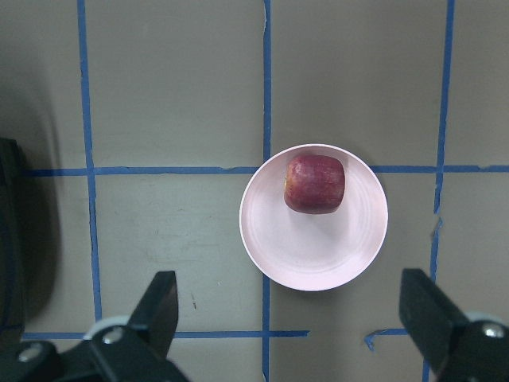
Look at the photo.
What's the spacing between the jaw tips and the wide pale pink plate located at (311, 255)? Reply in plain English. About 370 mm from the wide pale pink plate located at (311, 255).
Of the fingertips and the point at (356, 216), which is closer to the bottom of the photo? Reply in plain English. The fingertips are nearer the bottom of the photo than the point at (356, 216).
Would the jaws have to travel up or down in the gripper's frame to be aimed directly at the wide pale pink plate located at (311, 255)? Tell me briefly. It's down.
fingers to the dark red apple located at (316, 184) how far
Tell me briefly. That's about 282 mm.
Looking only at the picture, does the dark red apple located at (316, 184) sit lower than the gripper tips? No.
